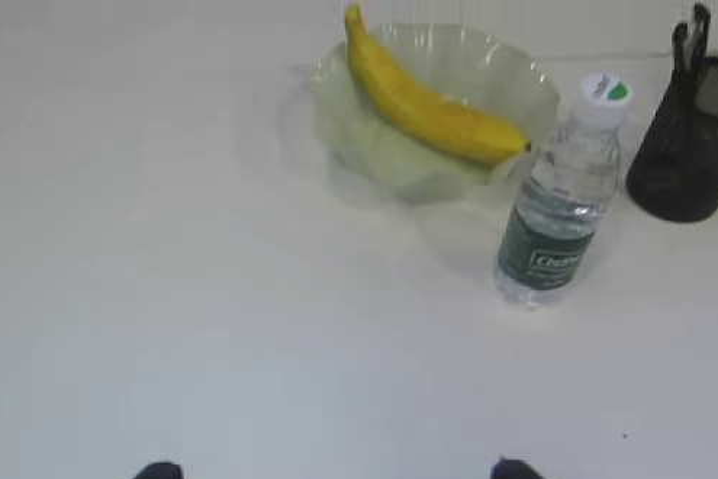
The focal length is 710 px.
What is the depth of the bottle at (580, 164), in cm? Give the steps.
Physical span ≈ 15.5 cm
Opposite edges: (521, 284), (621, 82)
Apparent span = √((621 - 521)² + (284 - 82)²) = 225 px
Distance = focal length · physical span / apparent span = 710 · 15.5 / 225 = 48.9 cm
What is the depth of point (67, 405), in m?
0.506
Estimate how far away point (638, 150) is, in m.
0.623
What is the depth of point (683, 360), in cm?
53.0
